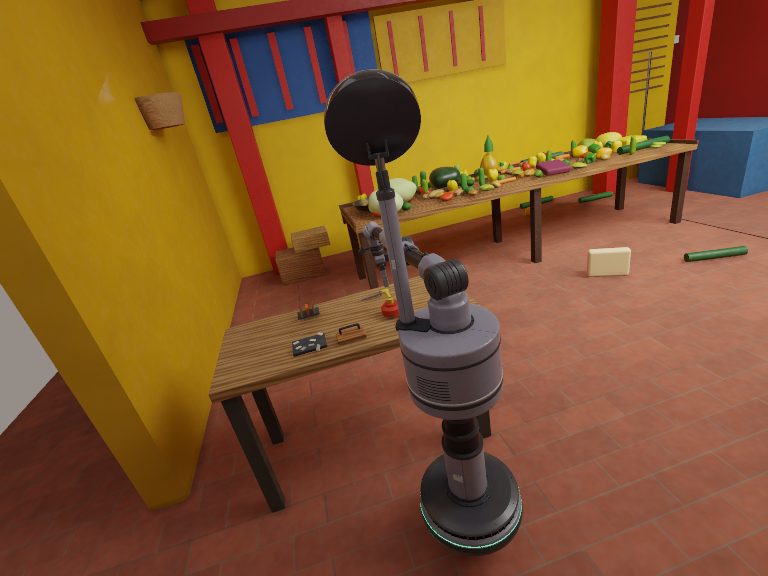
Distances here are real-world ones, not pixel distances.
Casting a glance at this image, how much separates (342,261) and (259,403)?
10.323 ft

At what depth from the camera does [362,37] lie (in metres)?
4.641

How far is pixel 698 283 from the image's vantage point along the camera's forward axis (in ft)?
10.544

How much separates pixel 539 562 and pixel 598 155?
395.0 cm

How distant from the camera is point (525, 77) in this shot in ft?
17.473

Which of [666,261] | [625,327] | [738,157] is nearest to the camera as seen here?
[625,327]

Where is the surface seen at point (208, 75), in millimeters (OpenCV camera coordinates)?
(-1999, -2421, 4399)

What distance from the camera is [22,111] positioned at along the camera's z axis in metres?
1.658

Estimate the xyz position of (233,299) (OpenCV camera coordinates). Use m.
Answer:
(-1.773, 0.135, 4.549)

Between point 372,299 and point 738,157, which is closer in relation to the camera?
point 372,299

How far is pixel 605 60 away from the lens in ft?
16.835

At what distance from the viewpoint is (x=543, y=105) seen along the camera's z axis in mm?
5537

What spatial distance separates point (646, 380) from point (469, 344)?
181.6 cm

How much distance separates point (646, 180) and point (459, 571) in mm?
6354

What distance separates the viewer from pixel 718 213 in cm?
441.0

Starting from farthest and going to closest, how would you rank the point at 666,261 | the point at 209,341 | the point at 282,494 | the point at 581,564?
the point at 666,261 > the point at 209,341 > the point at 282,494 > the point at 581,564

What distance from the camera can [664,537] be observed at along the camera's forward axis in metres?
1.580

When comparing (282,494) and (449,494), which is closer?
(449,494)

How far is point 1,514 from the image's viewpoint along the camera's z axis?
7.607ft

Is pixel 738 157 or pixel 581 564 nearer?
pixel 581 564

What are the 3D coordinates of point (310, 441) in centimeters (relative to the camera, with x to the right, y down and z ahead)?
(-45.7, 95.5, 240.2)

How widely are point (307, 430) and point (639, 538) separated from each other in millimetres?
1794

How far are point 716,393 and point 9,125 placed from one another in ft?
12.008
